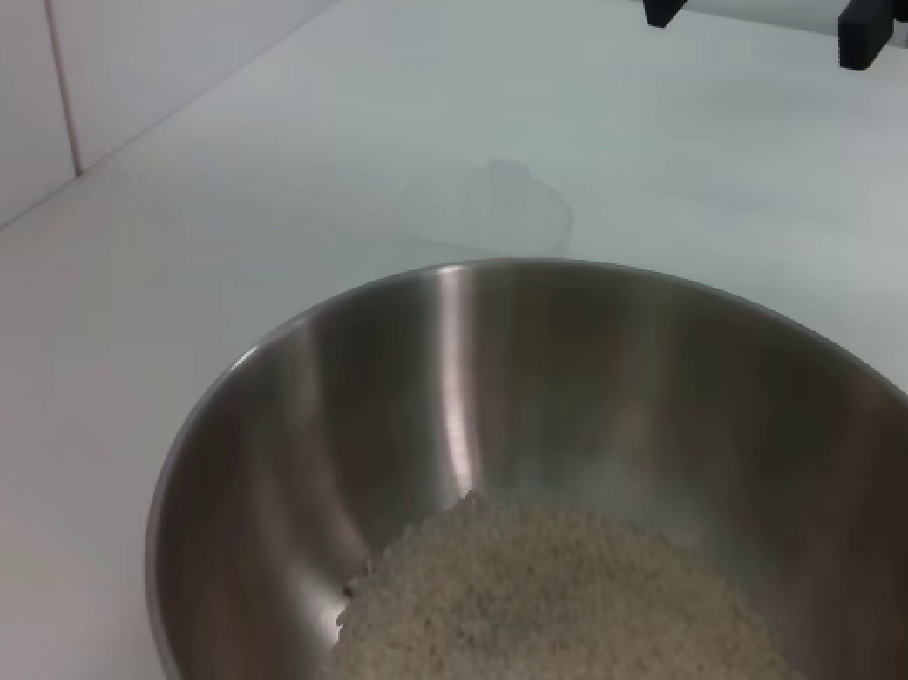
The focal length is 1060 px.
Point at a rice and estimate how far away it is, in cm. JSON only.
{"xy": [504, 591], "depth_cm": 35.3}
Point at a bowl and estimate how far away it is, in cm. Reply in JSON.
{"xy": [647, 400], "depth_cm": 36.8}
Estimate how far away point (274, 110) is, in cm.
64.7
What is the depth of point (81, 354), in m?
0.456
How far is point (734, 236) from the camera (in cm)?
54.4
